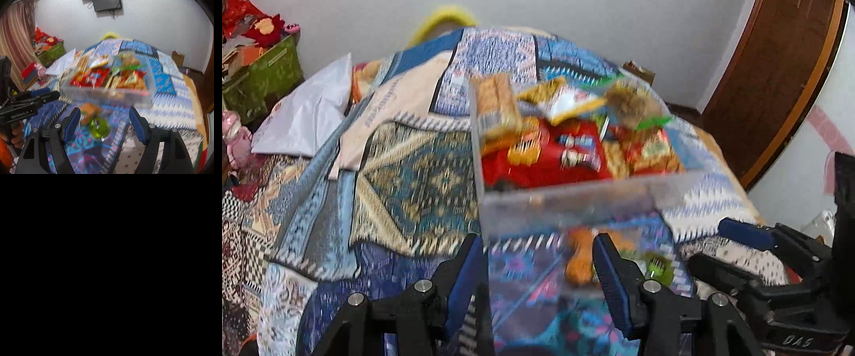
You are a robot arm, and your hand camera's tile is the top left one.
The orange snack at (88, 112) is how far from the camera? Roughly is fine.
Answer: 17 cm
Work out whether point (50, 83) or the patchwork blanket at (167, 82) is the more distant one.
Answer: point (50, 83)
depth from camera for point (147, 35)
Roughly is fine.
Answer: 99 cm
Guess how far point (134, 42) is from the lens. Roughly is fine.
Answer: 47 cm
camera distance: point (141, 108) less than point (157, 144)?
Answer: no
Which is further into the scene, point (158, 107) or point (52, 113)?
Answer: point (52, 113)
